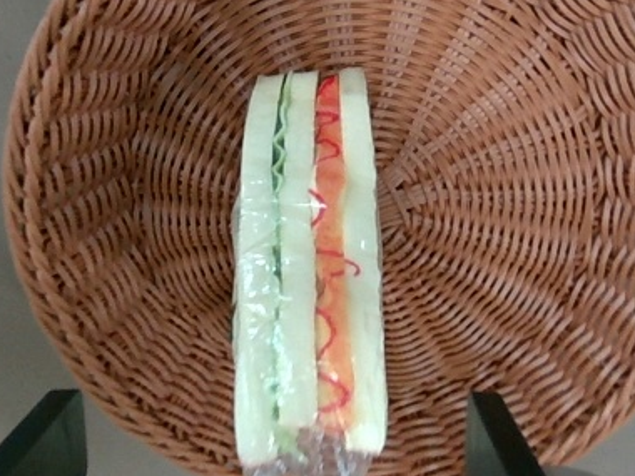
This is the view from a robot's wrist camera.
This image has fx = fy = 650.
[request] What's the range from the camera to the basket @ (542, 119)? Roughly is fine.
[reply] 11 in
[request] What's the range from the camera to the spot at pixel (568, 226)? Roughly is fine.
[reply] 12 in
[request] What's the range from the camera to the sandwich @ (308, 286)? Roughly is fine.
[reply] 9 in
